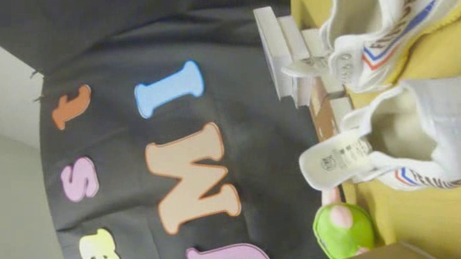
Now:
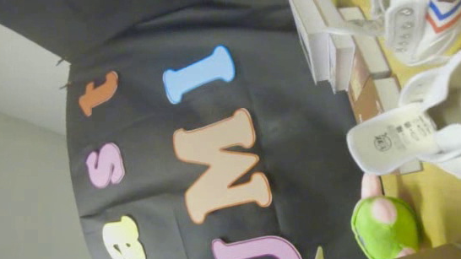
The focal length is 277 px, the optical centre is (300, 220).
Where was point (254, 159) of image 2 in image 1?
[223, 171]
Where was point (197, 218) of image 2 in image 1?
[170, 228]
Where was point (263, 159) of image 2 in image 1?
[231, 171]
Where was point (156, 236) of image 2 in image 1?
[132, 247]
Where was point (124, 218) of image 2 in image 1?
[100, 230]
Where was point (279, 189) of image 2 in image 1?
[248, 199]
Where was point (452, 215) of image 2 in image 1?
[398, 219]
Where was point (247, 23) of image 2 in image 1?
[217, 37]
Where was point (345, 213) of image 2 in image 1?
[308, 219]
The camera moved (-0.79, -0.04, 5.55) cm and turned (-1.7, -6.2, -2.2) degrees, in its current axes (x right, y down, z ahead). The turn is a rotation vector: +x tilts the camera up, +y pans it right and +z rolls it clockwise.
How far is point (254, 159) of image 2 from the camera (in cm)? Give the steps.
Same point in image 1: (223, 171)
Lens distortion: too large to triangulate
Depth ~ 90.8 cm
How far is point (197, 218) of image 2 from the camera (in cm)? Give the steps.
Same point in image 1: (170, 228)
Lens distortion: too large to triangulate
Depth ~ 98.2 cm
